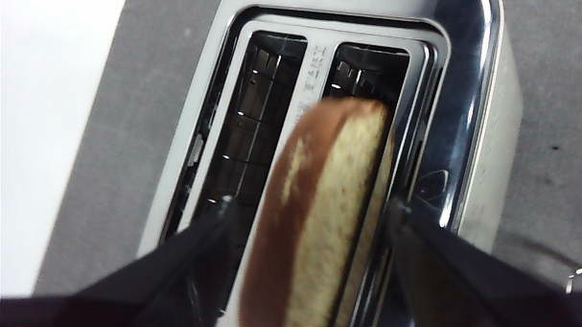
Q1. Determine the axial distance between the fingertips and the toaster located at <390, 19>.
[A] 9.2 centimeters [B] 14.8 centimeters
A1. [A] 9.2 centimeters

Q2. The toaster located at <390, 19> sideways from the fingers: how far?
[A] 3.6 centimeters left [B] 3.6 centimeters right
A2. [B] 3.6 centimeters right

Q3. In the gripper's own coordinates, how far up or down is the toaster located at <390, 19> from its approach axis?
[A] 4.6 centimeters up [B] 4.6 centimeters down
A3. [A] 4.6 centimeters up

